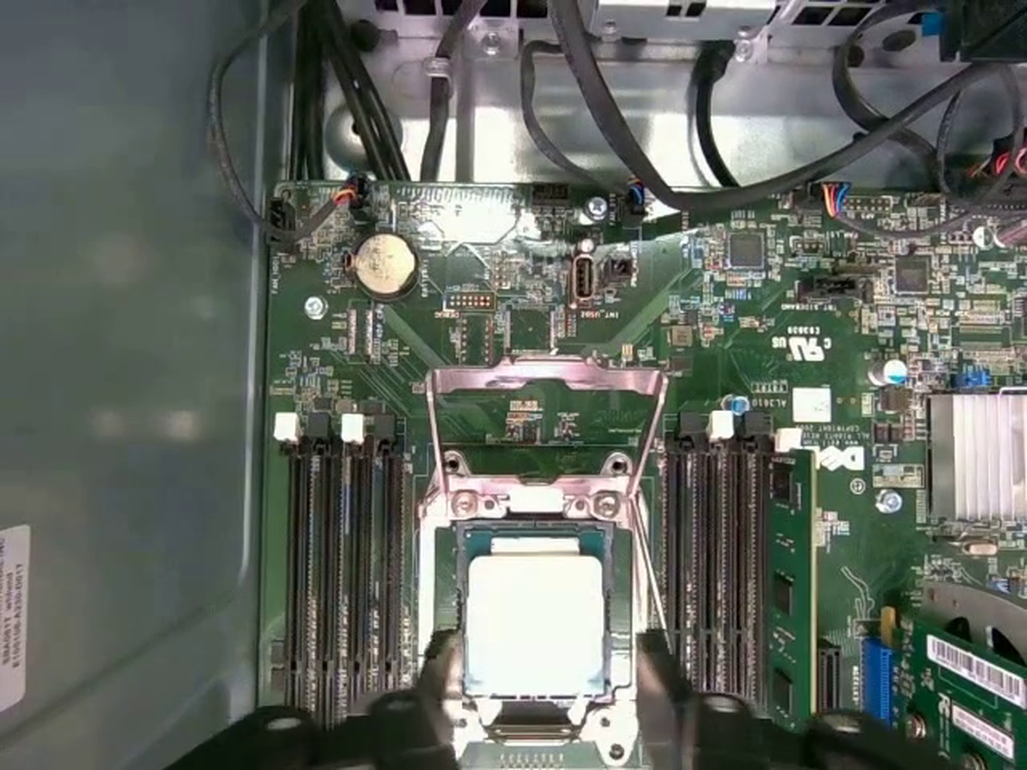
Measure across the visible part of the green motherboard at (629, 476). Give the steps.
True span ≈ 22.7 cm
Opposite edges: (265, 472), (933, 480)
Apparent span = √((933 − 265)² + (480 − 472)²) = 668 px
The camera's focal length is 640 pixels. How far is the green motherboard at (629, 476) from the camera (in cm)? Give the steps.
Depth = focal length × true span ÷ apparent span = 640 × 22.7 ÷ 668 = 21.7 cm
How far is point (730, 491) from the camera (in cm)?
21.0
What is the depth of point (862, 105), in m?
0.21
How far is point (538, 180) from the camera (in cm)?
23.3
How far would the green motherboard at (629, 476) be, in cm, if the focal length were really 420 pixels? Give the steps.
Depth = focal length × true span ÷ apparent span = 420 × 22.7 ÷ 668 = 14.3 cm
